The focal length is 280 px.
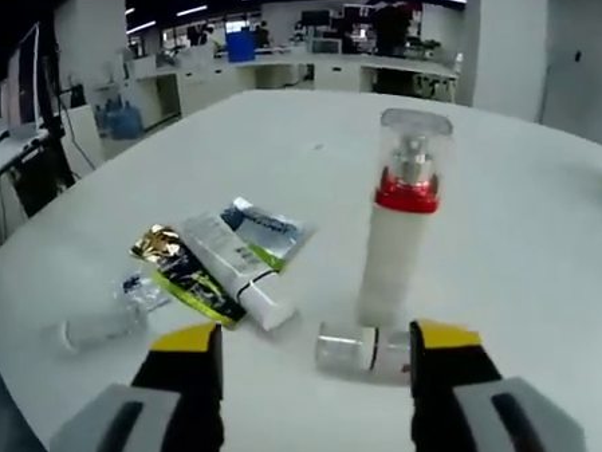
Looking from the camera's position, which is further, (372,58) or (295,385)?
(372,58)

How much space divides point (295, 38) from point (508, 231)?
5.846 metres

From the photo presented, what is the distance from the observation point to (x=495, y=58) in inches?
66.14

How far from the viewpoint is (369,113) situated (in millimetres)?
706

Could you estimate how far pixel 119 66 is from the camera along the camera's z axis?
9.172 feet

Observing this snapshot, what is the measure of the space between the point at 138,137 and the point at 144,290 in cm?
357.1

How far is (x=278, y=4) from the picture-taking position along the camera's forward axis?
14.915 ft

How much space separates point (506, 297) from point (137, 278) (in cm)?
38.2

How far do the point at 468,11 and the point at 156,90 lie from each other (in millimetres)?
3846

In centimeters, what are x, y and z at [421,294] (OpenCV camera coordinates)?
(11.1, 6.6, 23.9)

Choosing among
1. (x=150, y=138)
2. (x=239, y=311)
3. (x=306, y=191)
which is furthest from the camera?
(x=150, y=138)

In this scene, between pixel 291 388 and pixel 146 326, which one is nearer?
pixel 291 388

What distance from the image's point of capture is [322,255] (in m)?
0.290

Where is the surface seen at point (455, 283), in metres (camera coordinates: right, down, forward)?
(0.150, 0.060, 0.243)

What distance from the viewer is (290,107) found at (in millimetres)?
771

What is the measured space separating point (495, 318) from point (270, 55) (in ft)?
10.997

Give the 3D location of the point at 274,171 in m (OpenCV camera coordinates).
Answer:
(-0.044, -0.089, 0.449)

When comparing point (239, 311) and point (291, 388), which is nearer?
point (291, 388)

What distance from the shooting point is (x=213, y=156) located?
51.4cm

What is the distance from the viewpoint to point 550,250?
25.4cm

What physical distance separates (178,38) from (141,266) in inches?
238.13

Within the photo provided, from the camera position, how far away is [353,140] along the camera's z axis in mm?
542

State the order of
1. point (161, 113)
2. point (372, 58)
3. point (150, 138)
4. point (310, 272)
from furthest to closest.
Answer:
point (161, 113) → point (372, 58) → point (150, 138) → point (310, 272)
